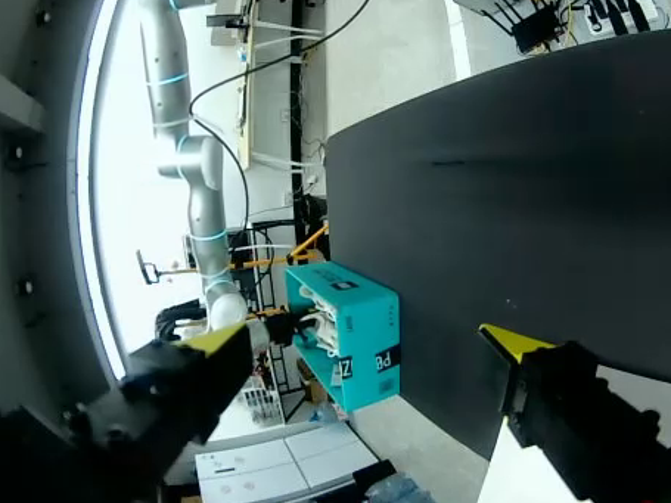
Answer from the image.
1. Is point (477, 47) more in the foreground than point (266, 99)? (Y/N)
Y
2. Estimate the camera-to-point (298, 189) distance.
3.48m
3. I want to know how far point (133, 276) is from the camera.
2.84m
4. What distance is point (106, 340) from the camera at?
2.58m
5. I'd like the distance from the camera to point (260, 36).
2.81m
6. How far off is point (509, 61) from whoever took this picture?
0.92m
